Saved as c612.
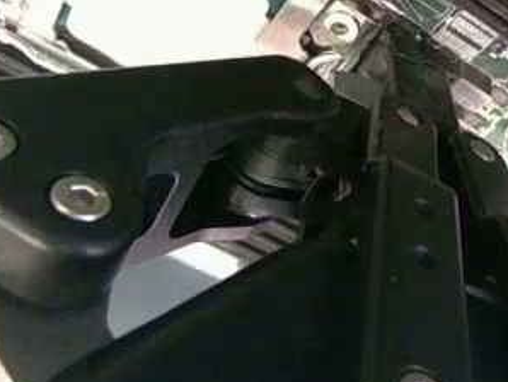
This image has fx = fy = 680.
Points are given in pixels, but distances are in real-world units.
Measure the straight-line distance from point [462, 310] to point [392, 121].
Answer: Approximately 4.8 cm.
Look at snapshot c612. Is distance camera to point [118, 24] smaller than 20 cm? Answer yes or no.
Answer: Yes.
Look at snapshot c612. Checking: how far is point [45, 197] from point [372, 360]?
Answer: Approximately 3.7 cm.
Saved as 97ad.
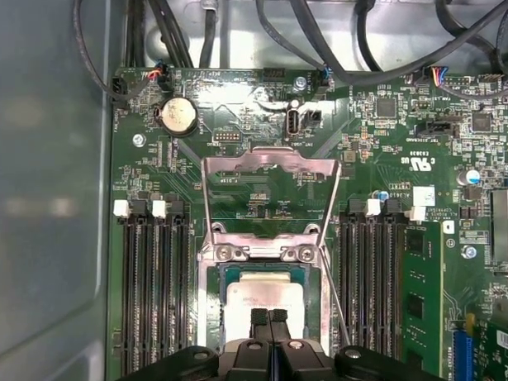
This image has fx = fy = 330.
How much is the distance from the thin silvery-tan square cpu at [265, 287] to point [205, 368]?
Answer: Approximately 8.6 cm.
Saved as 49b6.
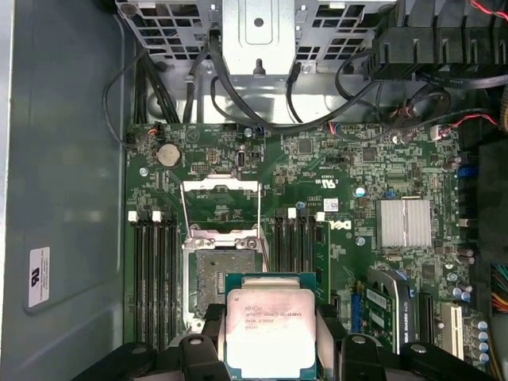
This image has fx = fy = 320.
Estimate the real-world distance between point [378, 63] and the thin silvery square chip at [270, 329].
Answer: Approximately 18.8 cm.
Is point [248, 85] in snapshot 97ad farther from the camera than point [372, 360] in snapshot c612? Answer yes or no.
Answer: Yes.
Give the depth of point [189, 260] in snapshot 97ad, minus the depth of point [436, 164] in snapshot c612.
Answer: 7.8 cm.
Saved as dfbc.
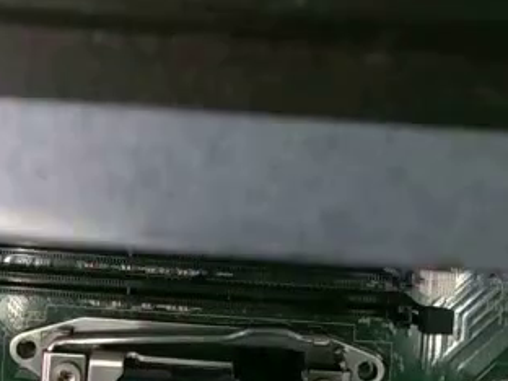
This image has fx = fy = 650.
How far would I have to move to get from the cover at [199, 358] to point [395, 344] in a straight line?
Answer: Approximately 5.4 cm.
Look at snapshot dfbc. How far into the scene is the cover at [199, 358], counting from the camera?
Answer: Approximately 17.8 cm.
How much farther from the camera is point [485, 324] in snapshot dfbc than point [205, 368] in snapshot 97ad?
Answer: 9.0 cm.
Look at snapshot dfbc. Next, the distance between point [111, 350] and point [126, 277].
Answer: Approximately 2.0 cm.
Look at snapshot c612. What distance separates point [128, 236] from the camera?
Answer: Approximately 7.4 cm.
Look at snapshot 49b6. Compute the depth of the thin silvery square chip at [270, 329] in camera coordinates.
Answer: Approximately 15.2 cm.
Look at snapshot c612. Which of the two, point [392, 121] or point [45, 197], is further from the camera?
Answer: Point [392, 121].
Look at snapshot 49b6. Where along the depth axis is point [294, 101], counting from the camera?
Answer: Approximately 30.2 cm.
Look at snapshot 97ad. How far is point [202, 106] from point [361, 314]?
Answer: Approximately 15.2 cm.
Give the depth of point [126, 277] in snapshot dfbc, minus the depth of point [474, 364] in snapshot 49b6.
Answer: -9.7 cm.
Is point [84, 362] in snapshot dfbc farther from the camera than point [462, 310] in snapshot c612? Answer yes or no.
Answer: Yes.
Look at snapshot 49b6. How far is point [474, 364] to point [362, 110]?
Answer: Approximately 25.0 cm.
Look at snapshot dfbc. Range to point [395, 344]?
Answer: Approximately 18.6 cm.
